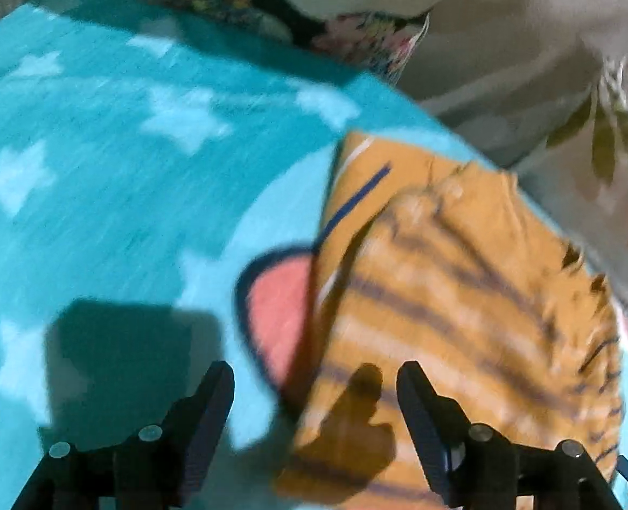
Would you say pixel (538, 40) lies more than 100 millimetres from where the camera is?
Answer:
Yes.
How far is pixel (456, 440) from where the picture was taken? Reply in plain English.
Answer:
Somewhere near 68 millimetres.
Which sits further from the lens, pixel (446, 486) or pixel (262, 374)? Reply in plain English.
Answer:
I think pixel (262, 374).
